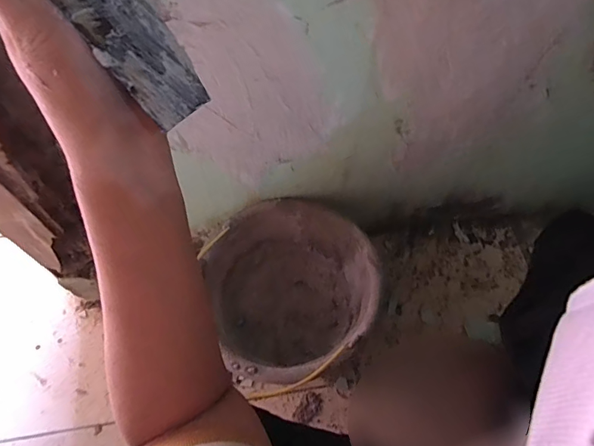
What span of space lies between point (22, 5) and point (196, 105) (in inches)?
3.76

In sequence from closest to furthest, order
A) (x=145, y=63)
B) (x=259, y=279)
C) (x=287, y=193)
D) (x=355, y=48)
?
(x=145, y=63), (x=355, y=48), (x=287, y=193), (x=259, y=279)

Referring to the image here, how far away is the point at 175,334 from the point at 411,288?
62.0 centimetres

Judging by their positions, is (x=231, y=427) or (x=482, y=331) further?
(x=482, y=331)

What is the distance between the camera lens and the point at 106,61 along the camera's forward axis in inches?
8.39

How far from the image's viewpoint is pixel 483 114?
0.585 metres

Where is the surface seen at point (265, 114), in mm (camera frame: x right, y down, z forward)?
(-38, -133, 523)

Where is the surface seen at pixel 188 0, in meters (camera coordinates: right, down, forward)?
(-0.096, -0.196, 0.376)

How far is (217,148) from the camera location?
56.6cm

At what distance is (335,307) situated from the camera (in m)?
0.779

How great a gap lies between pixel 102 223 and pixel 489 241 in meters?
0.830

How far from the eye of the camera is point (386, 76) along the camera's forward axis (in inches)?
19.50

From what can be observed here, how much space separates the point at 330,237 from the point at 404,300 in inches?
8.86

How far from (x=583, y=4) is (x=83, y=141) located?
0.499m

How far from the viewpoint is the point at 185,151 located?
56.0 cm

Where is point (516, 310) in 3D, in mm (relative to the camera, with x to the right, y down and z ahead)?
(297, 118, 575)

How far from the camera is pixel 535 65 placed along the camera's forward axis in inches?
20.11

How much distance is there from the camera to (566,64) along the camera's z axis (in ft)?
1.708

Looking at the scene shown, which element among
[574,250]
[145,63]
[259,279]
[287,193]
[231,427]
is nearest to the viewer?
[145,63]

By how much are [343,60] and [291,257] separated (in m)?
0.440

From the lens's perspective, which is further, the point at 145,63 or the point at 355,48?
the point at 355,48

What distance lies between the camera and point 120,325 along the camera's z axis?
0.963 ft
